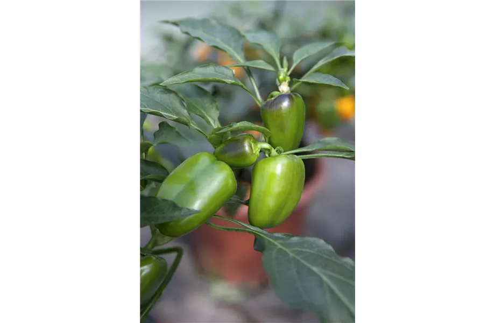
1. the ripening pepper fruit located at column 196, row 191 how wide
2.4 in
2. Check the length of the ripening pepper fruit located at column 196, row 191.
3.7 in
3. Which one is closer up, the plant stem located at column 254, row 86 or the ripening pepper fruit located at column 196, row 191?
The ripening pepper fruit
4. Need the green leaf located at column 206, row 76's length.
3.5 in
